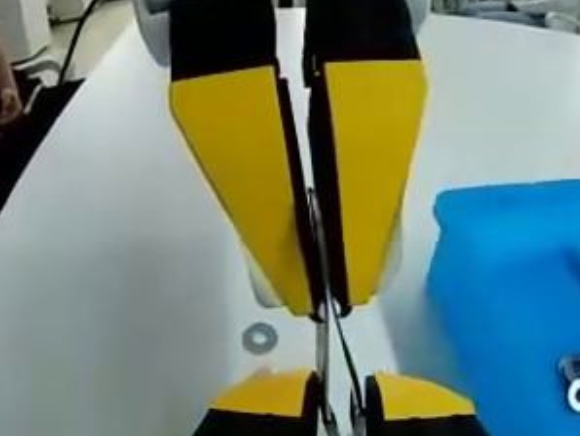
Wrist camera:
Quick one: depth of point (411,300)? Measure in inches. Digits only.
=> 7.7
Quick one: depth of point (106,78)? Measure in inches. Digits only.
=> 15.8
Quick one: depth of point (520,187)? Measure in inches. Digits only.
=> 7.0
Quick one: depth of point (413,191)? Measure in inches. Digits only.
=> 10.1
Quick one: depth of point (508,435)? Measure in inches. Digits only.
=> 4.9
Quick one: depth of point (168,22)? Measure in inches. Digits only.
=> 3.1
